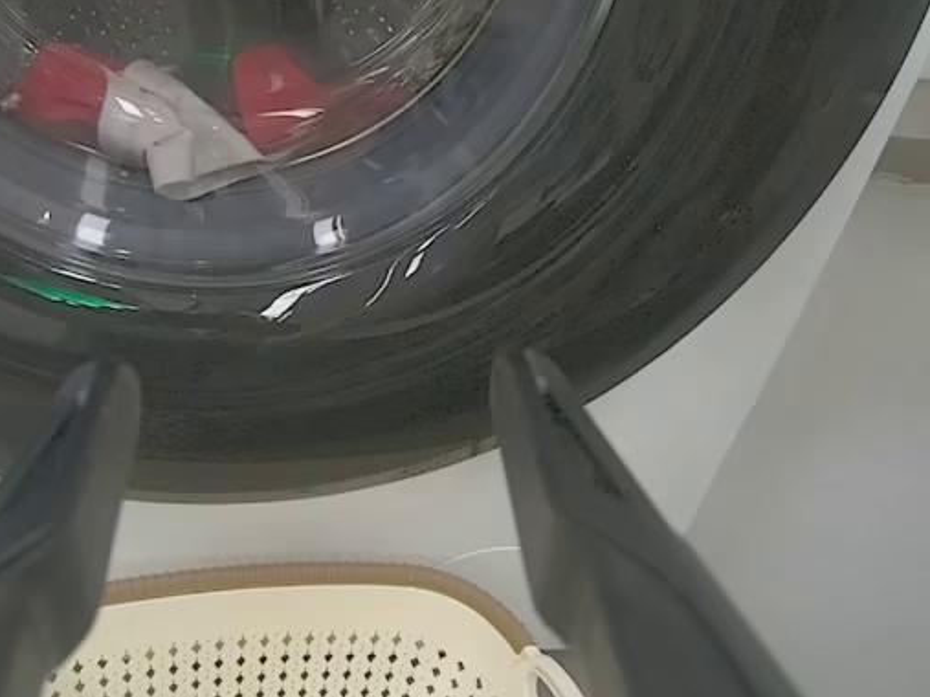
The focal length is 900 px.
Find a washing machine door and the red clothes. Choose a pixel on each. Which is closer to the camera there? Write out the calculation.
Washing machine door: at (786, 44), depth ≈ 29.5 cm
Red clothes: at (272, 94), depth ≈ 41.7 cm
Depths: 29.5 < 41.7
Answer: washing machine door
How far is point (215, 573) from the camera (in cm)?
44.7
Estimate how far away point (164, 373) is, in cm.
36.4
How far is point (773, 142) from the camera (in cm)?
31.2
